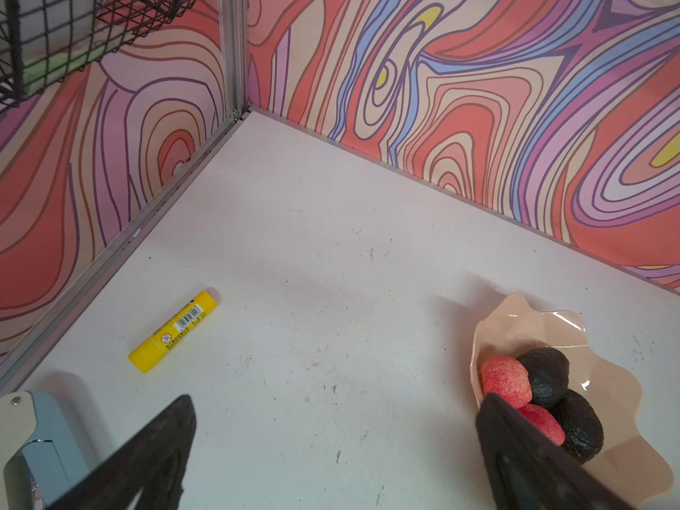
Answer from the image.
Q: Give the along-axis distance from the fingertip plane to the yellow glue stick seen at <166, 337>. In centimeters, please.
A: about 18 cm
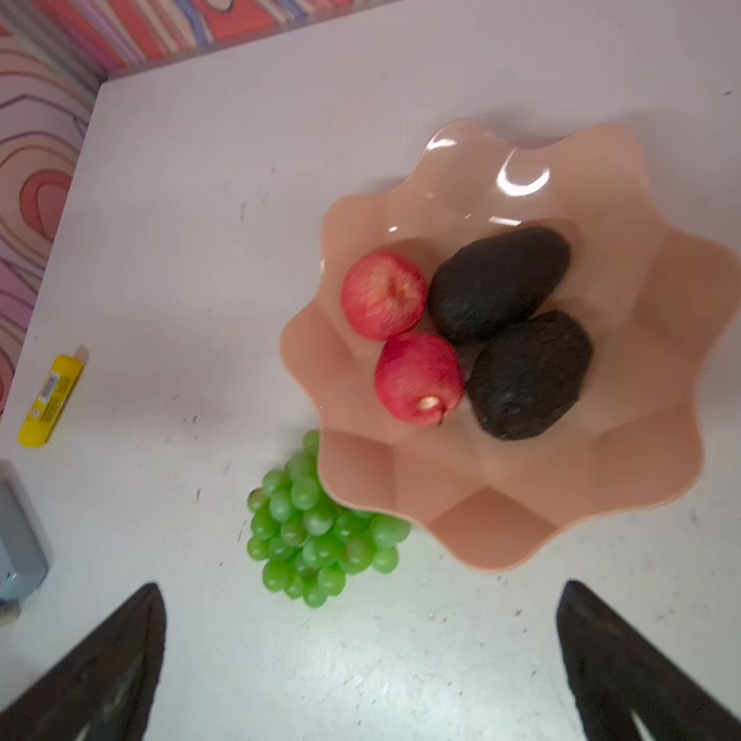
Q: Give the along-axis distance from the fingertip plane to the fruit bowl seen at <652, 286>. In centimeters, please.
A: about 17 cm
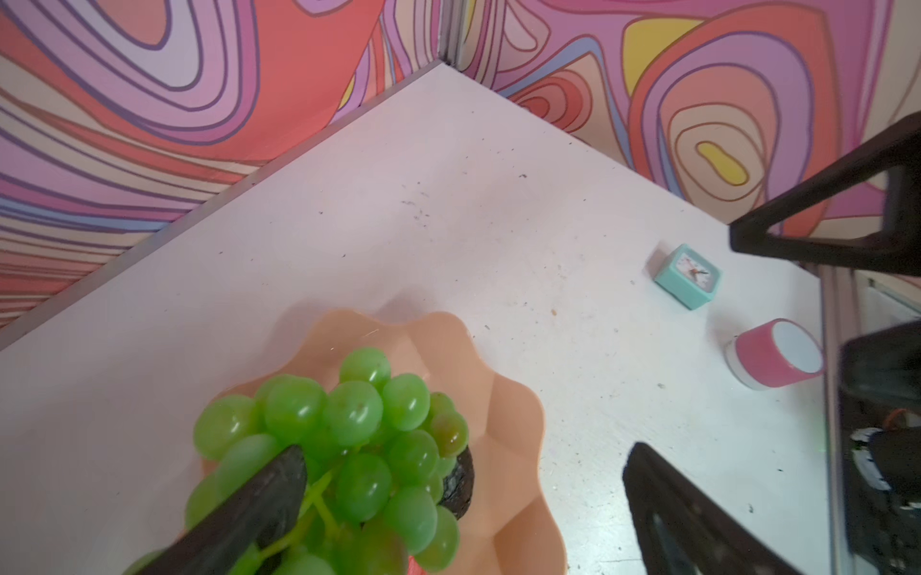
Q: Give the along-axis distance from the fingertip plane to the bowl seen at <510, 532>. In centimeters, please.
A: about 8 cm
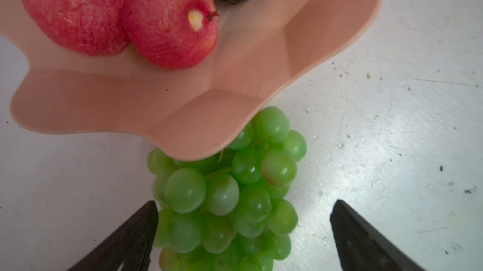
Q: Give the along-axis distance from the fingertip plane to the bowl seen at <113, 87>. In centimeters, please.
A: about 6 cm
